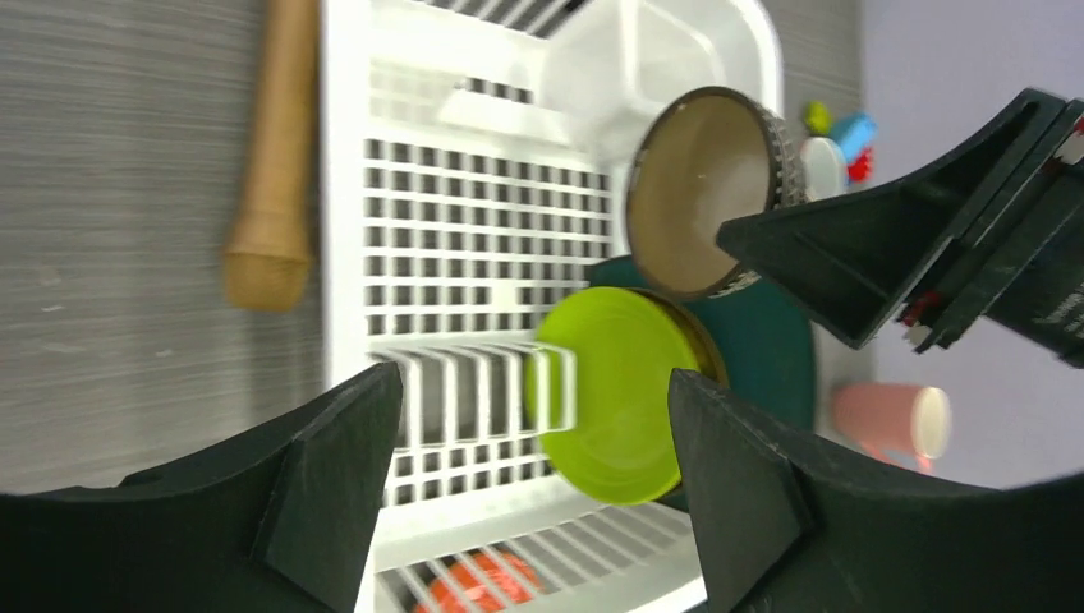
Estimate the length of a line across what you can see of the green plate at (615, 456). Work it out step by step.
Physical span ~ 15.2 cm
Opposite edges: (617, 289), (617, 503)
Span in pixels = 503 - 289 = 214 px
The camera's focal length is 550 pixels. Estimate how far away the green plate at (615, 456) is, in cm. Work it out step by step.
Distance = focal length * physical span / span in pixels = 550 * 15.2 / 214 = 39.1 cm
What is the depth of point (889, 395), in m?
0.648
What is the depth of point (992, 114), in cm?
66.7
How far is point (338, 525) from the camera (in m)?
0.104
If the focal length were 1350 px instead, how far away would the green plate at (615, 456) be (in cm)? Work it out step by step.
Distance = focal length * physical span / span in pixels = 1350 * 15.2 / 214 = 95.9 cm
